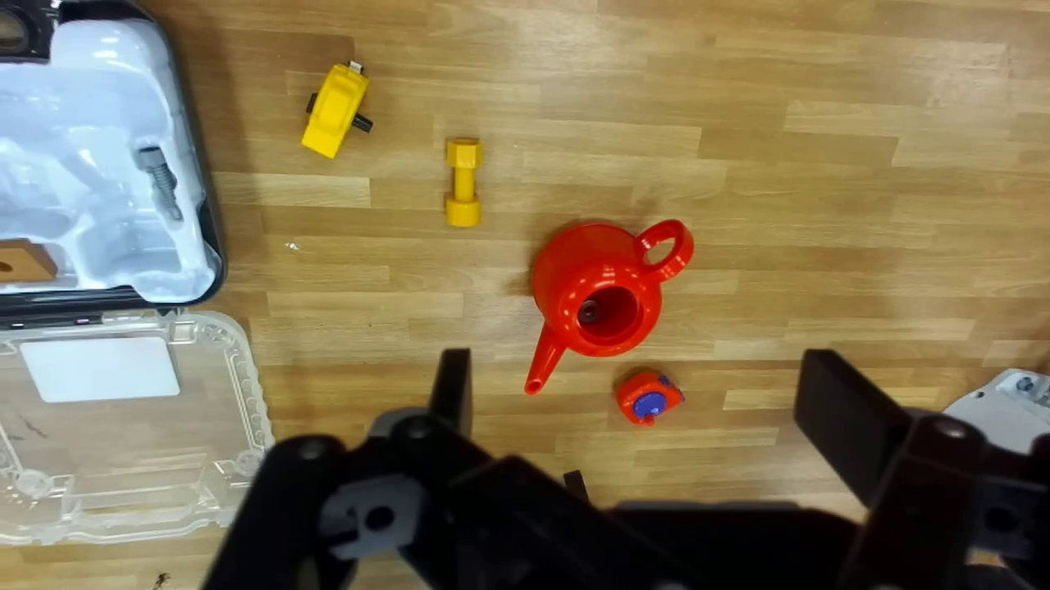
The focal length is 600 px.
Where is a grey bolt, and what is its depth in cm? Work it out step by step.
Position in the image: (151, 156)
Opposite edges: (149, 146), (177, 221)
Size in pixels = sqrt((177 - 149)^2 + (221 - 146)^2) = 80 px
Real size: about 5.5 cm
Depth = focal length * real size / size in pixels = 600 * 5.5 / 80 = 41.2 cm
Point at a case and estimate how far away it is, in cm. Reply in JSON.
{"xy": [136, 435], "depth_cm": 57.9}
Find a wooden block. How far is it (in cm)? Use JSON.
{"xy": [27, 265], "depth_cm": 44.7}
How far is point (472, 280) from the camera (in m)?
0.55
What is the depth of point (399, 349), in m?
0.58
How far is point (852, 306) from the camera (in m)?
0.61
